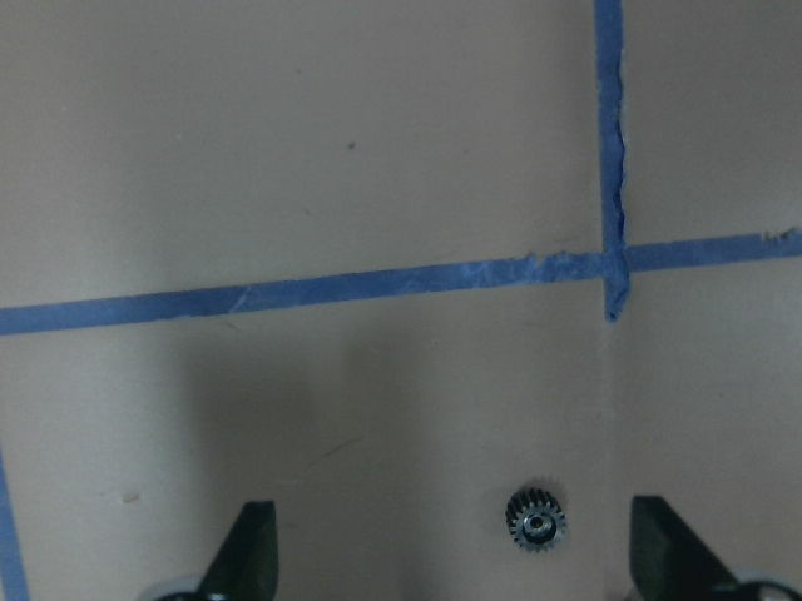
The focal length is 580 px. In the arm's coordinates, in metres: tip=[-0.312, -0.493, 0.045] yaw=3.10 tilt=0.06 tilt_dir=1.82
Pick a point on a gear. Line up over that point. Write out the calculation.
Gear: pixel (535, 518)
Going straight down, the gripper lands at: (434, 430)
Offset right in the image ≈ 0.039 m
Offset up in the image ≈ -0.035 m
Image right, in the arm's axes = (cos(yaw), sin(yaw)) = (cos(3.10), sin(3.10)) = (-0.999, 0.042)
Image up, in the arm's axes = (-sin(yaw), cos(yaw)) = (-0.042, -0.999)
Move = offset right × image right + offset up × image up = 0.039 × (-0.999, 0.042) + (-0.035) × (-0.042, -0.999) = (-0.037, 0.037) m
New position = tip + move = (-0.312, -0.493) + (-0.037, 0.037) = (-0.349, -0.456) m
Distance to move = √((-0.037)² + 0.037²) = 0.052 m
Lined up before moving (within 0.02 m)? 0.052 ≥ 0.02, so no
